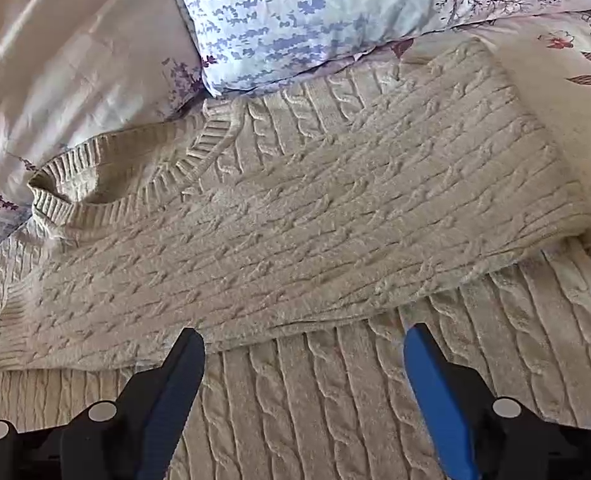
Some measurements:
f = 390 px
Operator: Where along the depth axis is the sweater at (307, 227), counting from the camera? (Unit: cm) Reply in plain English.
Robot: Roughly 19.3 centimetres.
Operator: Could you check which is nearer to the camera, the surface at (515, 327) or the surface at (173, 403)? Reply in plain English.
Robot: Should be the surface at (173, 403).
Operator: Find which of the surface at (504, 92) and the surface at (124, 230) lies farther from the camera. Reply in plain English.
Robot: The surface at (124, 230) is further away.
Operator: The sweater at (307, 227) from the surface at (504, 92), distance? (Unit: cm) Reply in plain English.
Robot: 13.0 centimetres or so.
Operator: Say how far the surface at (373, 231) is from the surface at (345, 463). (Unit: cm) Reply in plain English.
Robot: My estimate is 10.2 centimetres.
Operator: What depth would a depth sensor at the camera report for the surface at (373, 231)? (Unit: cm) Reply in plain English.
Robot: Around 17.7 centimetres.
